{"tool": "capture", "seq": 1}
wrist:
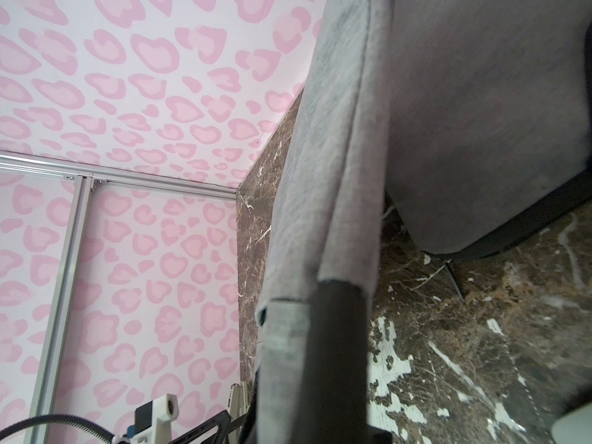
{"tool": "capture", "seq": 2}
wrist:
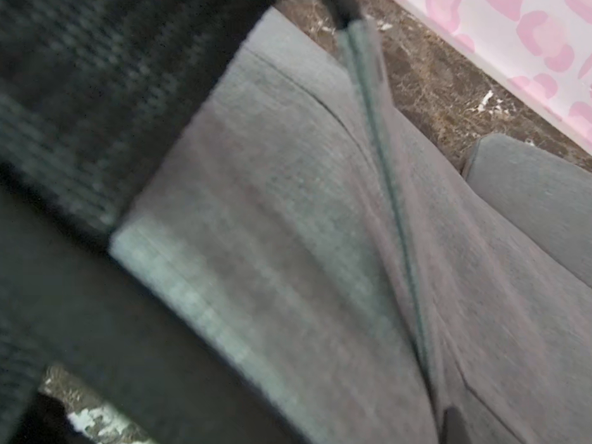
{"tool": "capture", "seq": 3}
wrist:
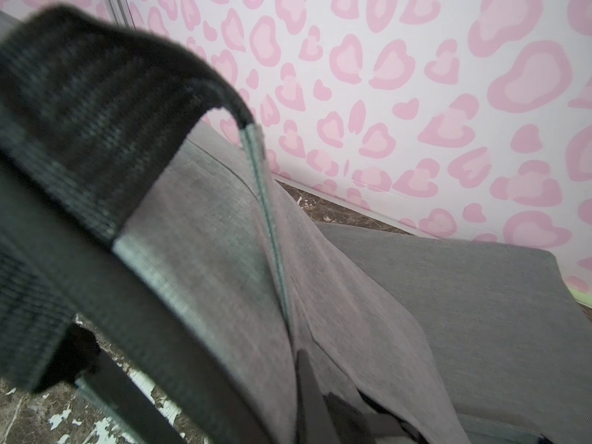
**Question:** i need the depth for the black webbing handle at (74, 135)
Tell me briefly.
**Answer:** Estimated at 48 millimetres.

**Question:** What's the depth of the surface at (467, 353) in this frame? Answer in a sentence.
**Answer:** I'd say 342 millimetres.

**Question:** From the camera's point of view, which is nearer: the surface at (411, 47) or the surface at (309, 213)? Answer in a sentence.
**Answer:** The surface at (411, 47) is closest.

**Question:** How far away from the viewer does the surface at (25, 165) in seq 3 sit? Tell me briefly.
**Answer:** About 44 millimetres from the camera.

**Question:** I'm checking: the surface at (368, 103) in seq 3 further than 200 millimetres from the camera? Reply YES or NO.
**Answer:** YES

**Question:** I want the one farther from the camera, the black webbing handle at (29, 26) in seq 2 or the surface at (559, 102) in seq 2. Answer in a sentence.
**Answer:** The more distant is the surface at (559, 102) in seq 2.

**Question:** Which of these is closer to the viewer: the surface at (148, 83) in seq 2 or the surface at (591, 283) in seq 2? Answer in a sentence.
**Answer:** The closer one is the surface at (148, 83) in seq 2.

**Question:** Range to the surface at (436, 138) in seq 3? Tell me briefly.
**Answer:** Estimated at 412 millimetres.

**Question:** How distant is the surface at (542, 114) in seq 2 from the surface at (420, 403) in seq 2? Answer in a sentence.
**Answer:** My estimate is 485 millimetres.

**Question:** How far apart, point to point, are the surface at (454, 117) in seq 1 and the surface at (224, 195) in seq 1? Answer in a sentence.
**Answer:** That's roughly 761 millimetres.

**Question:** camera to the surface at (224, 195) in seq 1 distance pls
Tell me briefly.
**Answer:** Somewhere near 855 millimetres.

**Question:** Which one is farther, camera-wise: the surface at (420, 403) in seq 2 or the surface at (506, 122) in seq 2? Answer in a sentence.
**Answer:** The surface at (506, 122) in seq 2 is farther.

